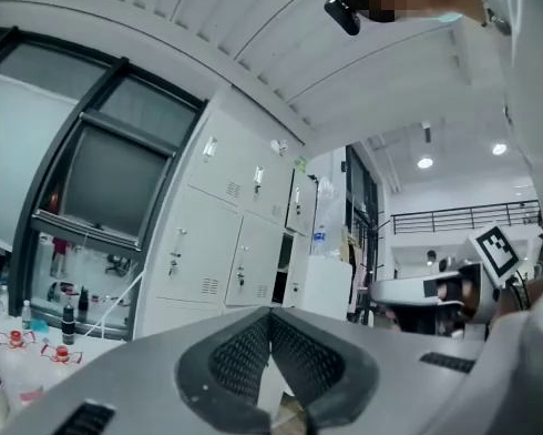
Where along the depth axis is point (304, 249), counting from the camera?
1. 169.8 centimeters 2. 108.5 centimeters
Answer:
2. 108.5 centimeters
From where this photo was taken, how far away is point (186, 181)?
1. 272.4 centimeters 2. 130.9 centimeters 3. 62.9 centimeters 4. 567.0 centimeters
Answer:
3. 62.9 centimeters
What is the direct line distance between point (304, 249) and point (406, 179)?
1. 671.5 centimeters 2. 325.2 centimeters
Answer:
1. 671.5 centimeters
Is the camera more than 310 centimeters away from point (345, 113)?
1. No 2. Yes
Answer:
1. No
